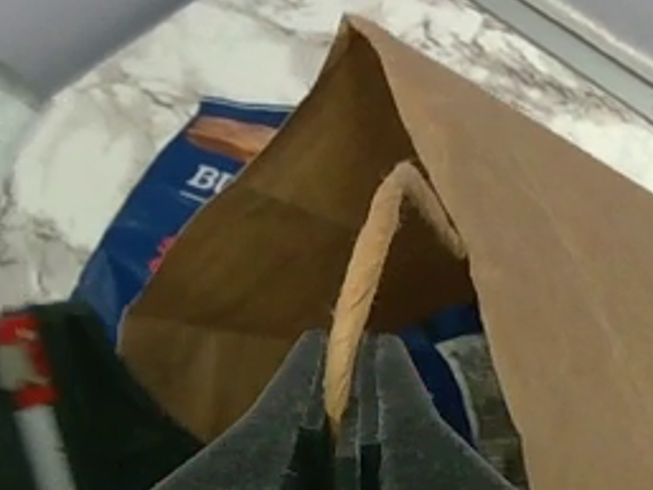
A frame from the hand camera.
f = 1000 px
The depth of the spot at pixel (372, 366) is 0.13 meters.
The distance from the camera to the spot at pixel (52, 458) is 0.21 meters.
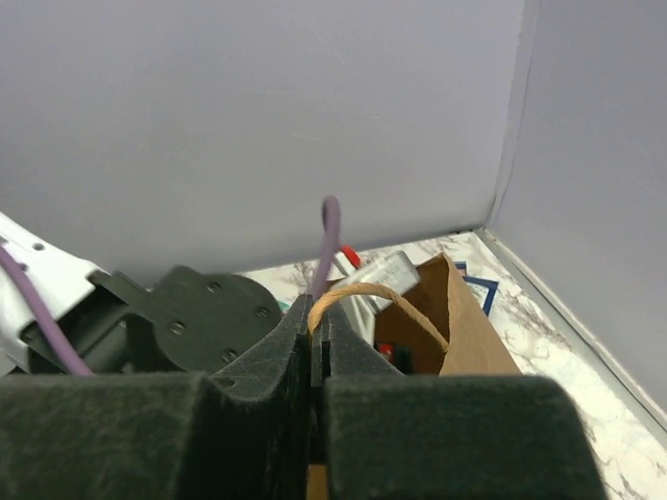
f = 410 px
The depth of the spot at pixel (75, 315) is 0.23 meters.
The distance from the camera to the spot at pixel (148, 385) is 0.03 meters.
